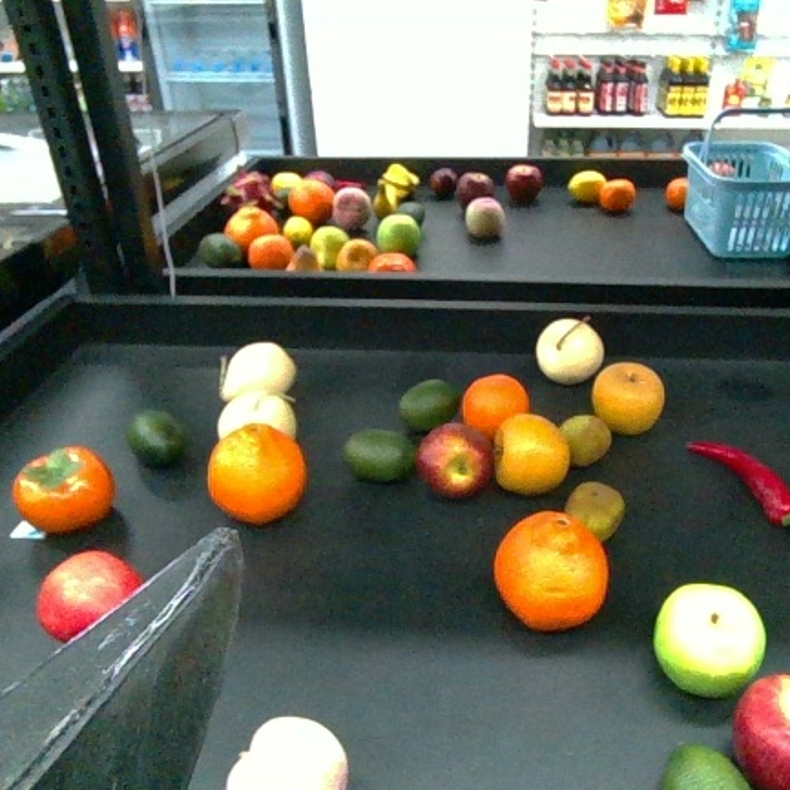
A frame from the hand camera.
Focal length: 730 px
**Question:** If the orange at (551, 568) were nudged slightly to the left from the camera's view, would the orange at (551, 568) and the red chilli end up closer together or further apart?
**Answer:** further apart

**Question:** If a push sent the orange at (551, 568) sliding away from the red chilli, which direction would it head from the camera's viewpoint, left or right?
**Answer:** left

**Question:** If someone blew on the green apple from the side facing away from the middle of the photo, which way would it drift in the image, left or right?
**Answer:** left

**Question:** If this photo were flipped left to right, which half would the green apple appear in, right or left?
**Answer:** left

